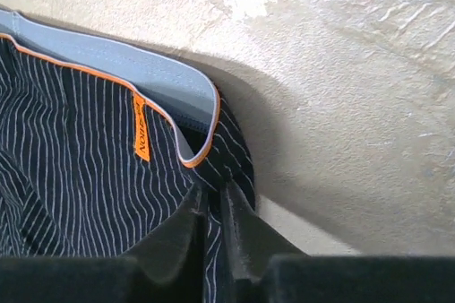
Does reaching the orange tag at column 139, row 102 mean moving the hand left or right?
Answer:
left
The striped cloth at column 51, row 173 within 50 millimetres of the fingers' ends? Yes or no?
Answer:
no
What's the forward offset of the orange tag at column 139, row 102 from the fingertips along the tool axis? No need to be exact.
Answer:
about 4 centimetres
